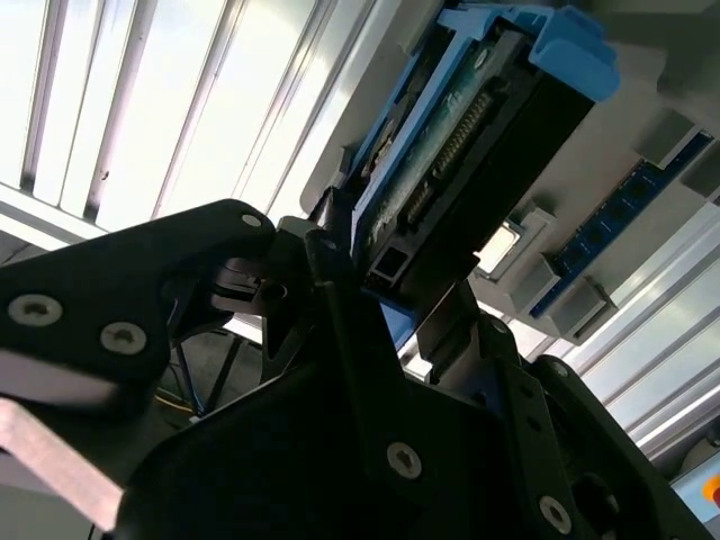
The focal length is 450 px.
How far is the spot at pixel (48, 169) away from the spot at pixel (216, 487)?
a) 11.4 inches
b) 19.1 inches
a
How far from the camera would you say the disk @ (446, 168) is?
a) 4.0 inches
b) 8.1 inches
c) 16.5 inches
d) 33.5 inches
a
i need the depth for the spot at pixel (110, 237)
a) 1.9 inches
b) 3.1 inches
b
The spot at pixel (216, 487) is less than 1 inch from camera, true?
a) No
b) Yes
a
which of the spot at pixel (254, 158) and the spot at pixel (689, 101) does the camera see from farther away
a) the spot at pixel (689, 101)
b) the spot at pixel (254, 158)
b
distance from camera to the spot at pixel (48, 169)?
a) 5.8 inches
b) 19.8 inches
c) 10.7 inches
d) 36.5 inches
c
Which of the spot at pixel (276, 51) and the spot at pixel (416, 435) is the camera farther from?
a) the spot at pixel (276, 51)
b) the spot at pixel (416, 435)
a
Between the disk @ (446, 168) and the spot at pixel (276, 51), what's the distance?
a) 6.8 inches
b) 13.2 inches
a
